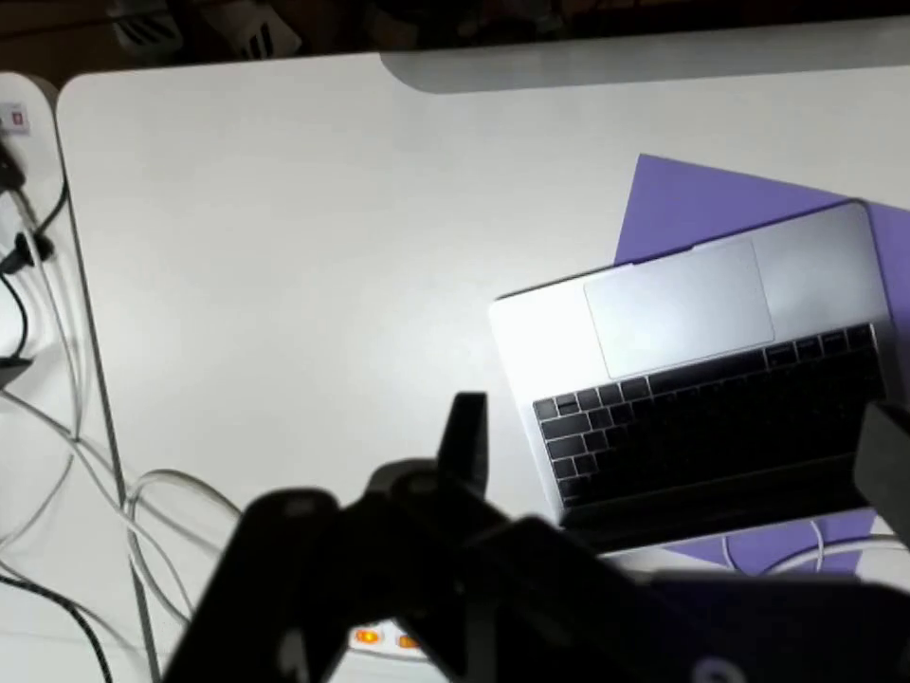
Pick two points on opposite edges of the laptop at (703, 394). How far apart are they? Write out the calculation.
Real size ~ 30.3 cm
Edge pixels: (529, 443), (893, 343)
Size in pixels = sqrt((893 - 529)**2 + (443 - 343)**2) = 377 px
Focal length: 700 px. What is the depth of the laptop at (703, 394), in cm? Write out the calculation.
Depth = focal length * real size / size in pixels = 700 * 30.3 / 377 = 56.3 cm
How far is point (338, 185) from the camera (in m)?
0.595
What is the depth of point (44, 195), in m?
0.650
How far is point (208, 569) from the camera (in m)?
0.713
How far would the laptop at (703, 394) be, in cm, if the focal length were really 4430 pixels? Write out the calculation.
Depth = focal length * real size / size in pixels = 4430 * 30.3 / 377 = 356.0 cm
